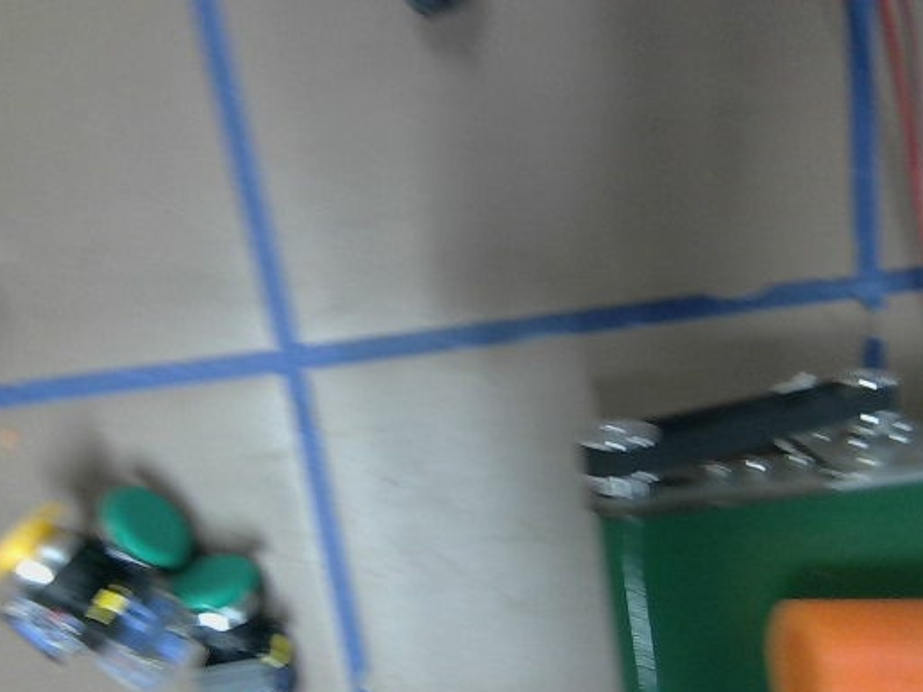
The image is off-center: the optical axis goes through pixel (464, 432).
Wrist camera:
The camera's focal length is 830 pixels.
**Question:** What is the position of the green button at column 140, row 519 in millimetres, measured from the camera along the axes x forward, y right, z up?
**Answer:** (353, -138, -37)

**Question:** xyz of the orange plastic cylinder relative to the camera, in millimetres, axes x forward, y right, z up.
**Answer:** (273, 149, -78)

